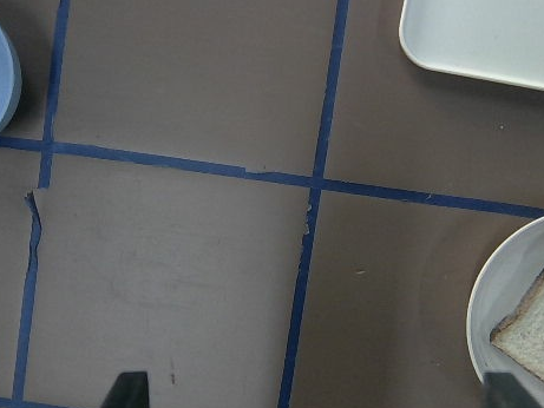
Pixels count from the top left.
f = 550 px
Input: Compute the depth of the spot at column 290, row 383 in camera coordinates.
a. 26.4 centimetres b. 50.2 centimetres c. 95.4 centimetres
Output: b.
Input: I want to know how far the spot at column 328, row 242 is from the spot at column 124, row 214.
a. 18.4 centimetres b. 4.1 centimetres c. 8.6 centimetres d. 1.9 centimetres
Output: a.
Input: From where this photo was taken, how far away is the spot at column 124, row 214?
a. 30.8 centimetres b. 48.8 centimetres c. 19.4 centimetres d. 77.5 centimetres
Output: b.
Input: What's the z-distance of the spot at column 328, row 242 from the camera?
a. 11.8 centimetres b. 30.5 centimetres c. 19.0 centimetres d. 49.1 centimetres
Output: d.
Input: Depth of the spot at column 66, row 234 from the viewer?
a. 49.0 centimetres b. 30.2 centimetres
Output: a.
